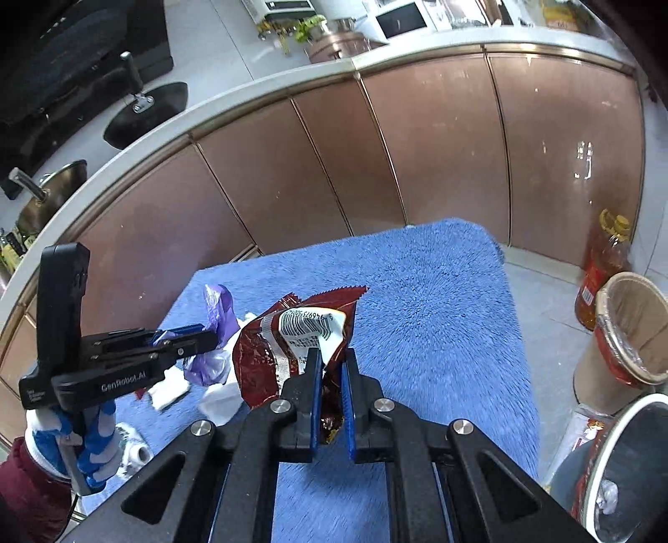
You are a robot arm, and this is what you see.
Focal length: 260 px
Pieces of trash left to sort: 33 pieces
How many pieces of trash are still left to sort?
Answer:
There are 33 pieces of trash left to sort.
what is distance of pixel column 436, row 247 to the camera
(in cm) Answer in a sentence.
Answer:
Looking through the camera, pixel column 436, row 247 is about 29.3 cm away.
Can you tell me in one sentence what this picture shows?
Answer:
A black gripper holds a shiny packet above a fuzzy blue surface in a kitchen, while a gloved hand works a second gripper on the left and bins stand on the right.
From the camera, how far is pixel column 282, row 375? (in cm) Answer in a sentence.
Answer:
Pixel column 282, row 375 has a depth from the camera of 13.3 cm.
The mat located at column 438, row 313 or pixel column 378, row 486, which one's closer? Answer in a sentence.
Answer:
Measured from the camera, the closer of pixel column 378, row 486 and the mat located at column 438, row 313 is pixel column 378, row 486.
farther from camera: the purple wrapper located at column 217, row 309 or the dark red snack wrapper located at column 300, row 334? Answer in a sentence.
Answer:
In this photo, of the purple wrapper located at column 217, row 309 and the dark red snack wrapper located at column 300, row 334, the more distant one is the purple wrapper.
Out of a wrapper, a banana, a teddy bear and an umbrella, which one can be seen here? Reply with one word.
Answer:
Wrapper
